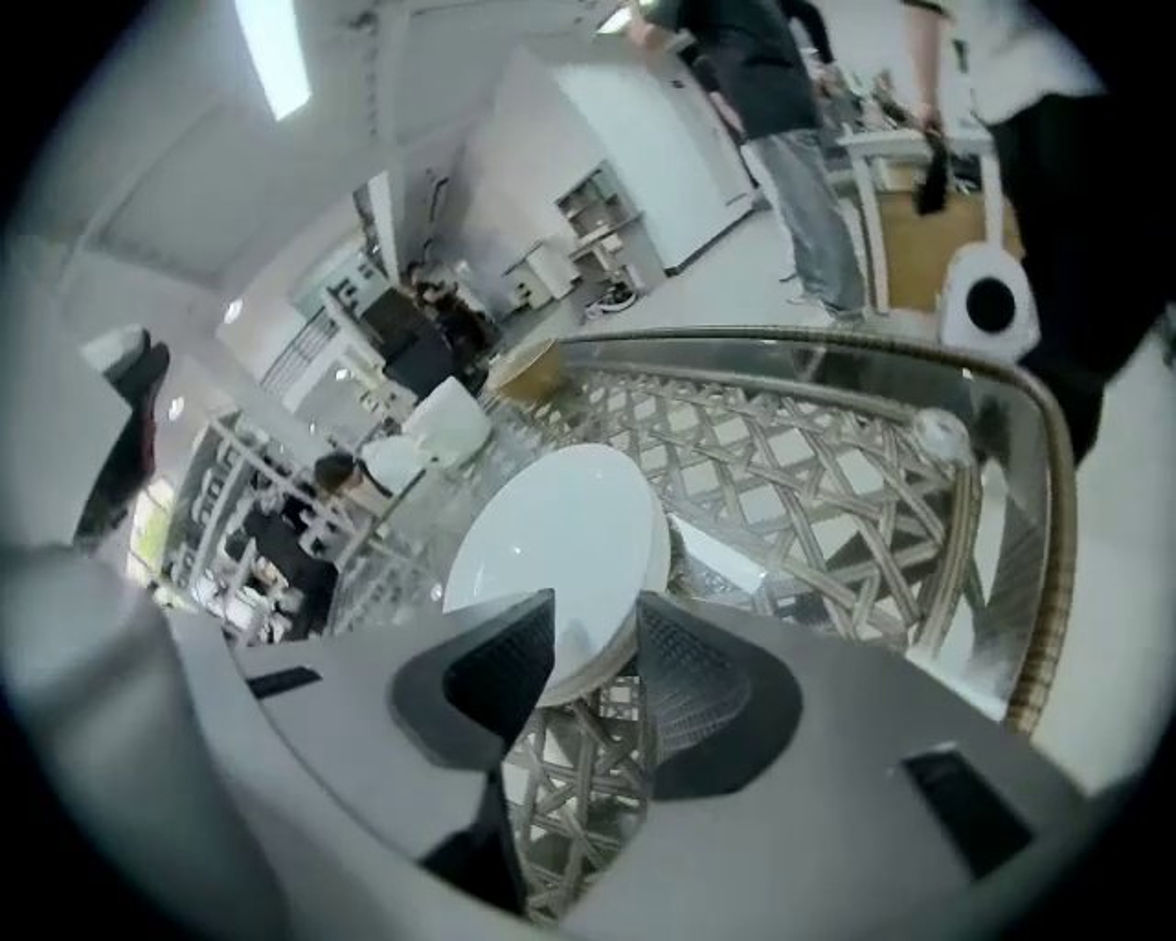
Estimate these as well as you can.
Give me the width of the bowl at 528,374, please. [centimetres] About 9.6 centimetres
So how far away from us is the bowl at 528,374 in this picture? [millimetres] About 322 millimetres
